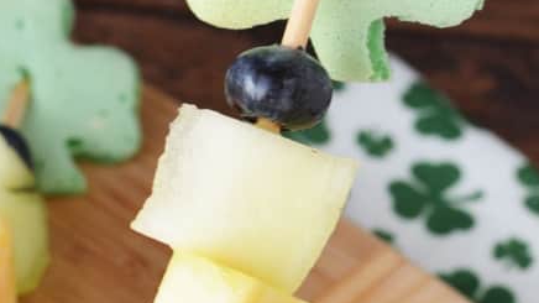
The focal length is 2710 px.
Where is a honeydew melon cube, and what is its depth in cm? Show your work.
Location: (246, 197)
Edges: (156, 172), (335, 220)
Size in the image = sqrt((335 - 156)**2 + (220 - 172)**2) = 185 px
Real size ~ 3.1 cm
Depth = focal length * real size / size in the image = 2710 * 3.1 / 185 = 45.4 cm
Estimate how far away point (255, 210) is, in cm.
44.8
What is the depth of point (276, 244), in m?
0.452
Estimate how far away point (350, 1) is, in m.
0.469
